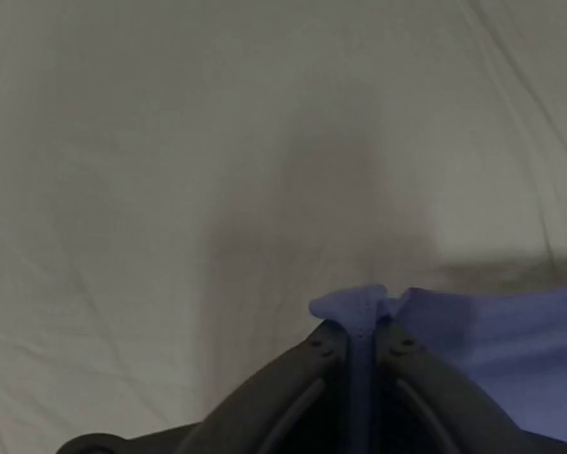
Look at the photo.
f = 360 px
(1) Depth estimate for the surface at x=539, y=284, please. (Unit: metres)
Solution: 0.144 m
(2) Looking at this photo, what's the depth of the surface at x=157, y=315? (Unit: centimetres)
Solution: 17.3 cm
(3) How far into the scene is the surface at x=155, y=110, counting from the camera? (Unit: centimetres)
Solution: 21.7 cm
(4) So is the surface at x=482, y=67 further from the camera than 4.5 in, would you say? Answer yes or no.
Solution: yes
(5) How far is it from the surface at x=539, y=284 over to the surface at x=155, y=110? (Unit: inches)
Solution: 9.5 in
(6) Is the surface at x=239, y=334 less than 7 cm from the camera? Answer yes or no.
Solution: no
